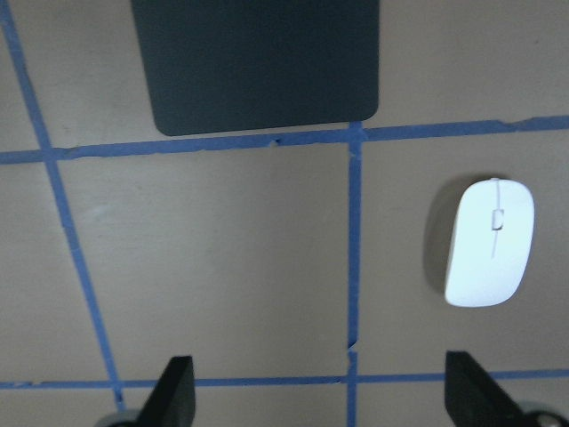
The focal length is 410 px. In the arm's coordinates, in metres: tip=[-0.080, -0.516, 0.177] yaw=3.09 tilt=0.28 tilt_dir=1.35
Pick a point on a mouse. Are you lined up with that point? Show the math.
Mouse: pixel (490, 243)
Where the gripper would land: (311, 205)
Offset right in the image ≈ 0.136 m
Offset up in the image ≈ -0.025 m
Image right, in the arm's axes = (cos(yaw), sin(yaw)) = (cos(3.09), sin(3.09)) = (-0.999, 0.052)
Image up, in the arm's axes = (-sin(yaw), cos(yaw)) = (-0.052, -0.999)
Move = offset right × image right + offset up × image up = 0.136 × (-0.999, 0.052) + (-0.025) × (-0.052, -0.999) = (-0.135, 0.032) m
Target = tip + move = (-0.080, -0.516) + (-0.135, 0.032) = (-0.215, -0.484) m
Length of the move = √((-0.135)² + 0.032²) = 0.139 m
Lined up (within 0.02 m)? 0.139 ≥ 0.02, so no
